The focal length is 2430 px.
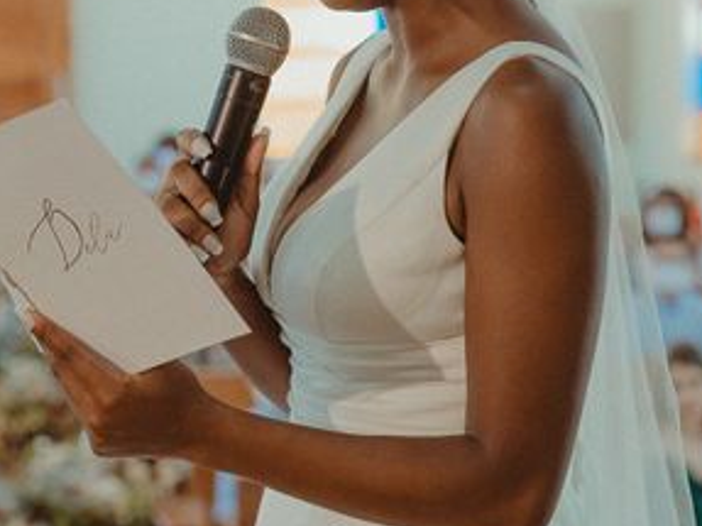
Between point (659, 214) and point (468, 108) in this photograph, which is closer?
point (468, 108)

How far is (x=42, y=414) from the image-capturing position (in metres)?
7.44

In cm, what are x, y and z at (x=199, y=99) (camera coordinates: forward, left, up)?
(1607, 100, 108)

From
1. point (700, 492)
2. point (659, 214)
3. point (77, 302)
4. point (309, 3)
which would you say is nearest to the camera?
point (77, 302)

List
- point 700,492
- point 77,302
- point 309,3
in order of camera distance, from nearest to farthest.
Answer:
point 77,302 < point 700,492 < point 309,3

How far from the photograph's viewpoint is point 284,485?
2.21 metres

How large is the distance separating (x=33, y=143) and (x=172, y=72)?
13.8 metres

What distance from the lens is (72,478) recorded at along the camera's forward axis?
533 centimetres

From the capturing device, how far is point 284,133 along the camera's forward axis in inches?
639

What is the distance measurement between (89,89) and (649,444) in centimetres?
1355

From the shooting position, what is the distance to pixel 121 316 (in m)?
2.14

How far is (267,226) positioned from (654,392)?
0.48m

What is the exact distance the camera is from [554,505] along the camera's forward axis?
2230 millimetres

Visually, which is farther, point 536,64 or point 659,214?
point 659,214

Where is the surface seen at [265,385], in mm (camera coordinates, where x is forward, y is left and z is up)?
(2659, 93, -133)

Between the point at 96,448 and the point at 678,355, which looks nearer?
the point at 96,448

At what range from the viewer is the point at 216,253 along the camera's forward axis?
97.0 inches

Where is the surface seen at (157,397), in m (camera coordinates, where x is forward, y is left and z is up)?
(2.13, 0.17, -0.12)

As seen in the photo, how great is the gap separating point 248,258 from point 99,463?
3.08m

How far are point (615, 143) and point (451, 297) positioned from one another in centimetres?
28

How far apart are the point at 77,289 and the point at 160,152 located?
12.2m

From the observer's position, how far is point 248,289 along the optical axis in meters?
2.59

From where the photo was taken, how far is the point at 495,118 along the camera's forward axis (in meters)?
2.22
